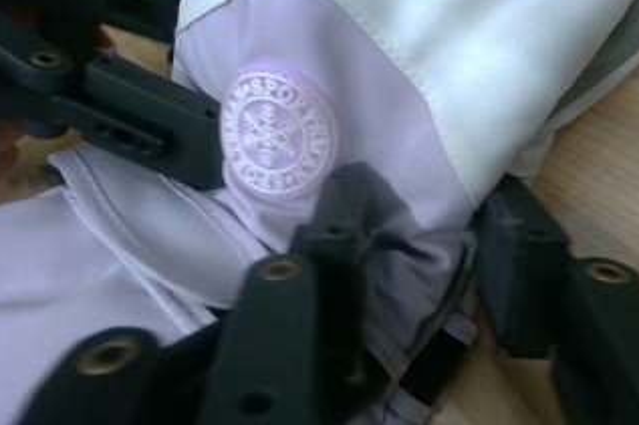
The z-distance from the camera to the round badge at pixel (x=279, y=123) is 9.1 centimetres.
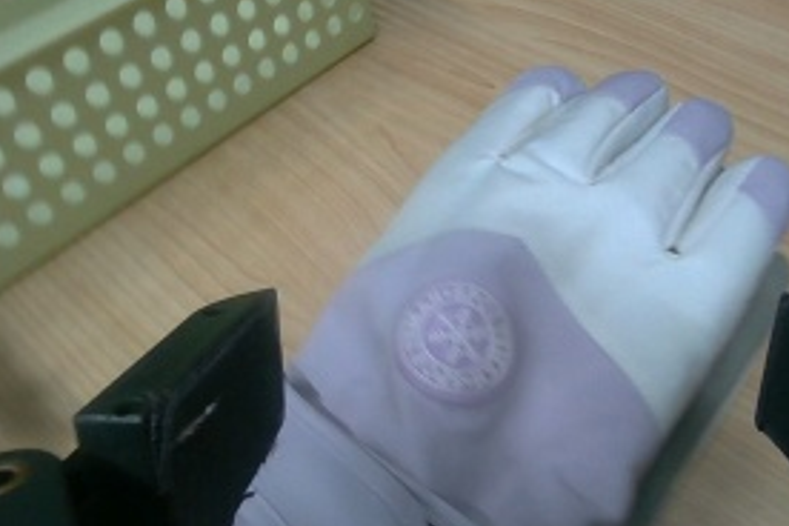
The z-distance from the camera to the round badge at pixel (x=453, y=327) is 14.5 centimetres.
